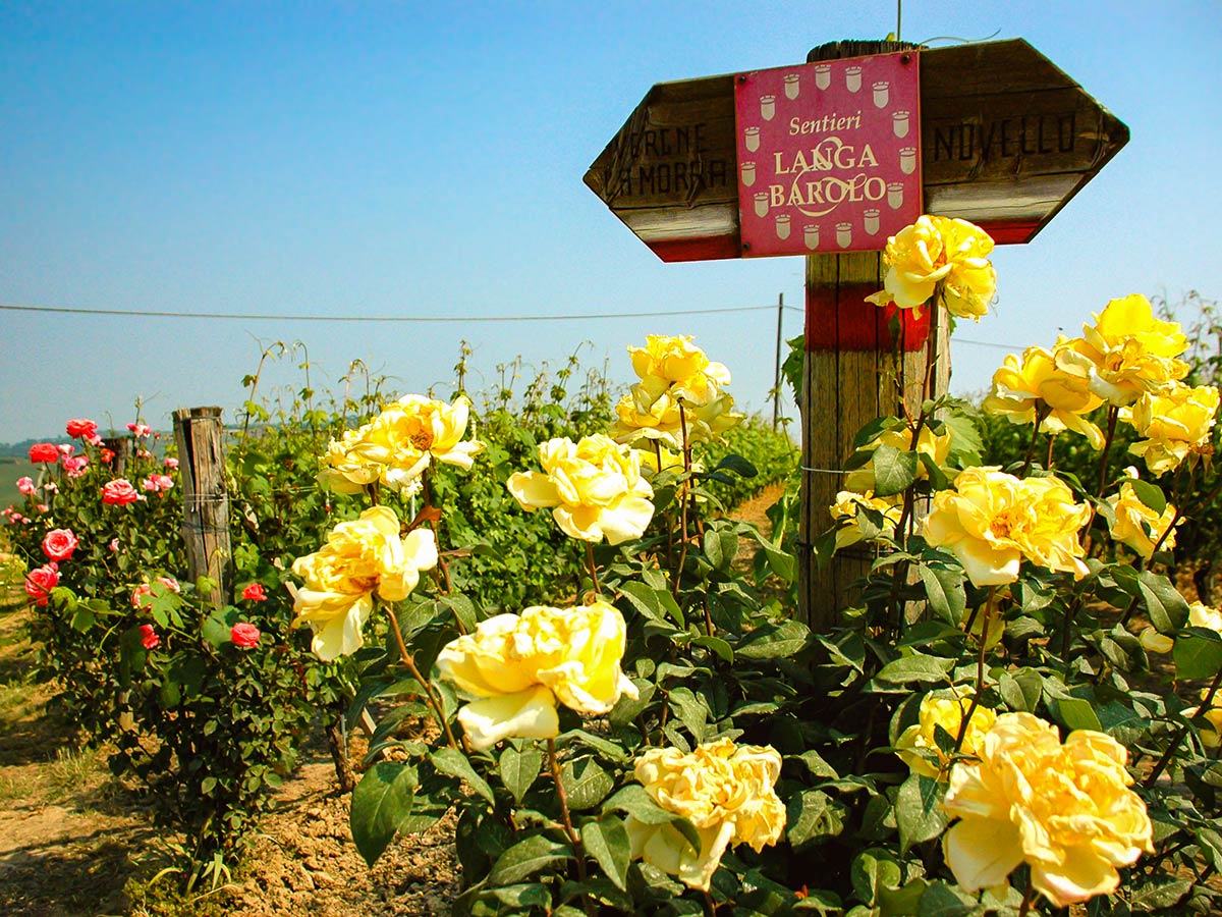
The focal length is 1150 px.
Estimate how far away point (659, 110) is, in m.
1.087
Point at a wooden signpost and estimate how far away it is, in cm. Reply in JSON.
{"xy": [849, 206], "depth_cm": 102.5}
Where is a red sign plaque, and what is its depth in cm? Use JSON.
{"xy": [827, 155], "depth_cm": 102.8}
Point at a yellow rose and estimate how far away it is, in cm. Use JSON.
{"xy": [1045, 811], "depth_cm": 58.6}
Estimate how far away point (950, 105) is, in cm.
99.2
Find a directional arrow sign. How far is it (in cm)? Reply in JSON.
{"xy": [963, 146], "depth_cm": 99.2}
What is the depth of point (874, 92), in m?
1.005
